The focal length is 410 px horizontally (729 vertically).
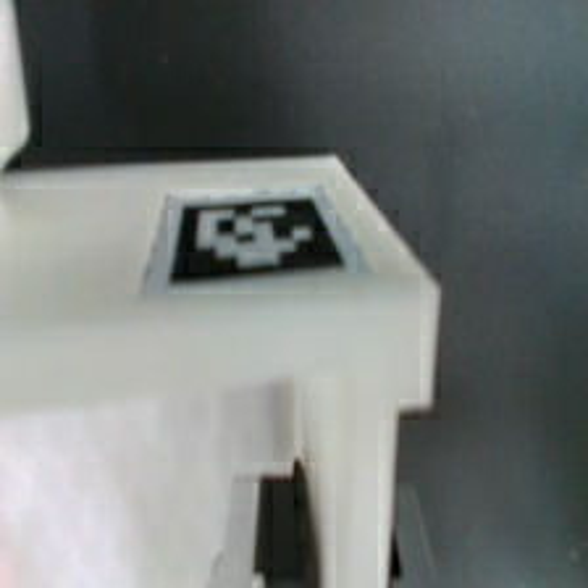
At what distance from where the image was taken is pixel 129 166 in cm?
7.7

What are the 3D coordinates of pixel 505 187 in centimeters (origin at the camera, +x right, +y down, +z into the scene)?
(4.5, -1.2, 9.0)

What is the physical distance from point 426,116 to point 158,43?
5.2cm

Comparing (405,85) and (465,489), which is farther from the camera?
(465,489)

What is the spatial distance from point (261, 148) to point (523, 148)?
56mm

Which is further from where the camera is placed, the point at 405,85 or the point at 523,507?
the point at 523,507

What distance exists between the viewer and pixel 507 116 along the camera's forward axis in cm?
8.7

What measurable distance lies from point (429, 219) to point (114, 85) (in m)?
0.064

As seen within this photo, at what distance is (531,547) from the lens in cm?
11.3

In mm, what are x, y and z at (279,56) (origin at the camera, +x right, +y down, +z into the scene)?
(-3, -24, 77)

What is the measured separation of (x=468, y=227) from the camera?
91mm

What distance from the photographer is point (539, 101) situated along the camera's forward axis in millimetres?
88

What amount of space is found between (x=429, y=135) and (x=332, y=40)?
0.076ft

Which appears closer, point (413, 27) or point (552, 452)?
point (413, 27)

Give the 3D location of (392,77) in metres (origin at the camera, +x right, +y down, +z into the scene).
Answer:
(0.019, -0.023, 0.082)

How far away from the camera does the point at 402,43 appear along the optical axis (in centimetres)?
8.1

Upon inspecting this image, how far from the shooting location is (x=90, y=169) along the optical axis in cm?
7.6

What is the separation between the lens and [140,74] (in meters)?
0.074

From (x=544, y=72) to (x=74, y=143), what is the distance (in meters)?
0.093

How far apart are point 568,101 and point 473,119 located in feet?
0.072

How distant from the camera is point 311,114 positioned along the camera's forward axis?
3.16 inches
